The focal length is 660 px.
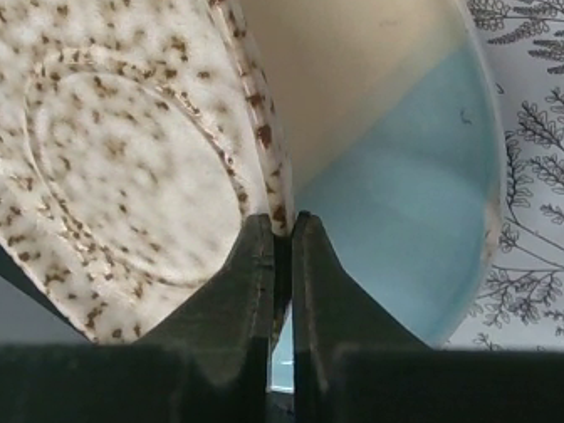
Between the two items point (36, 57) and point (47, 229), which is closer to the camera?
point (36, 57)

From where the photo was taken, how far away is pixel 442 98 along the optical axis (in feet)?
0.524

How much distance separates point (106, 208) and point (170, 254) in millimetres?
20

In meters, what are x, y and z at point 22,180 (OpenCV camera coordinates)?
(-0.071, -0.009, 0.182)

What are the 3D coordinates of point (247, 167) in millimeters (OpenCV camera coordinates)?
(-7, -10, 139)

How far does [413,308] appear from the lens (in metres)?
0.192

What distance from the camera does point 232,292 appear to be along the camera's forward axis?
0.098 meters

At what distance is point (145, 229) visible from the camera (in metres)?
0.171

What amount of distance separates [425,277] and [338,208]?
31 mm

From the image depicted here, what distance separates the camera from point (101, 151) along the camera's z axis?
161mm

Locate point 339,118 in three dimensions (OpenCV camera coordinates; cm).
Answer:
(1.6, -2.5, 17.8)

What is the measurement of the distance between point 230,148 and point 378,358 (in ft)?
0.351

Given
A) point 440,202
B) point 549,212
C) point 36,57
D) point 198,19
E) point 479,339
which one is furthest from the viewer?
point 479,339

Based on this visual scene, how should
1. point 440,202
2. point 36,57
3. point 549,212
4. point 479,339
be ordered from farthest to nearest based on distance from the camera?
1. point 479,339
2. point 549,212
3. point 440,202
4. point 36,57

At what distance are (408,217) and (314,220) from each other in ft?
0.170

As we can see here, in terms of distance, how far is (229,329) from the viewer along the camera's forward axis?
8.4cm

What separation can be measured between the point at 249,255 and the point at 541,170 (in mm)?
122

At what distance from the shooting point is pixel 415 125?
16.8 cm

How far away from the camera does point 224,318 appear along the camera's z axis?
0.291ft

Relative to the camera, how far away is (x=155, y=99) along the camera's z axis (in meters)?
0.142

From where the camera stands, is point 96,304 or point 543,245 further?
point 543,245

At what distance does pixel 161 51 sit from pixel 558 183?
0.129m

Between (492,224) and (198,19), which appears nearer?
(198,19)
